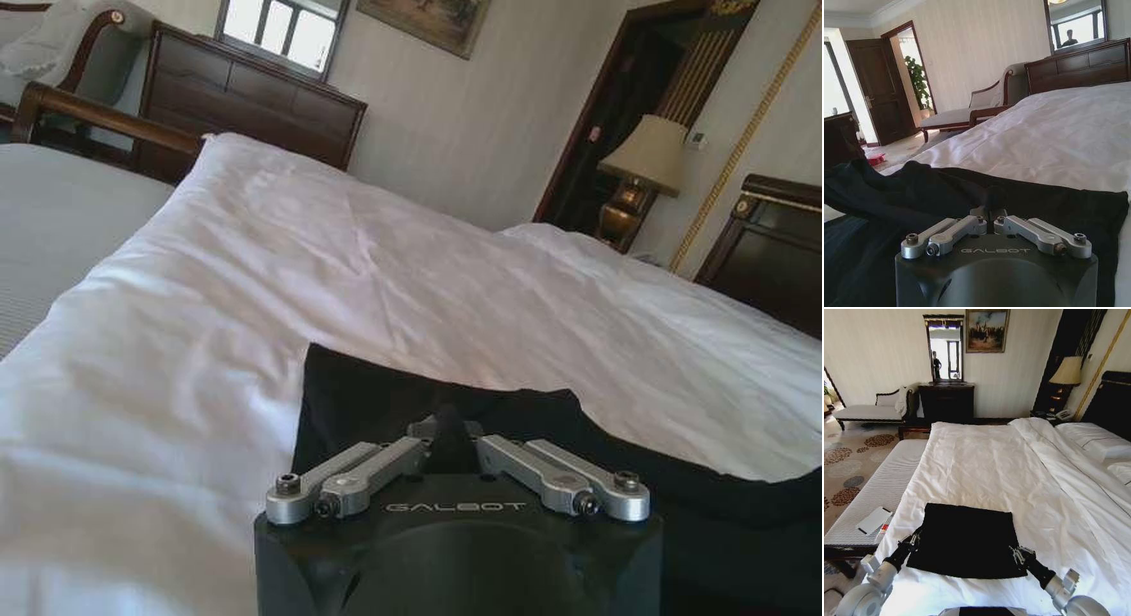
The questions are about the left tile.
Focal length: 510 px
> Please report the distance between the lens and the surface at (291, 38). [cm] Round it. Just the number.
307
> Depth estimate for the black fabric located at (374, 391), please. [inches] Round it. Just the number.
16
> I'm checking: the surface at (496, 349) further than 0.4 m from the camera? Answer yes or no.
Yes.
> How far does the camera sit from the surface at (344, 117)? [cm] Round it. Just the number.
292
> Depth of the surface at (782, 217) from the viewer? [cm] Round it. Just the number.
206
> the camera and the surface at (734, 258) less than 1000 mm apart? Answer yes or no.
No.
